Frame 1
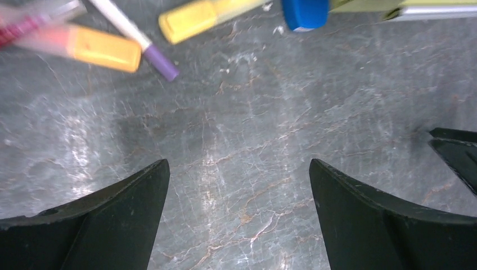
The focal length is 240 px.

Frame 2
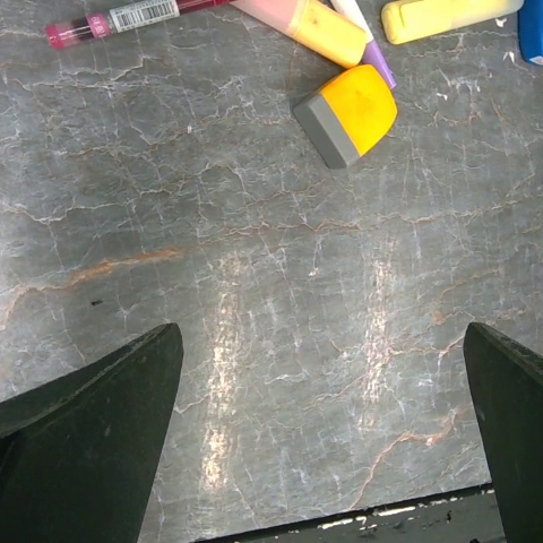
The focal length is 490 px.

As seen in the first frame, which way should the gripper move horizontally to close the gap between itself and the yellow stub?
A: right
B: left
B
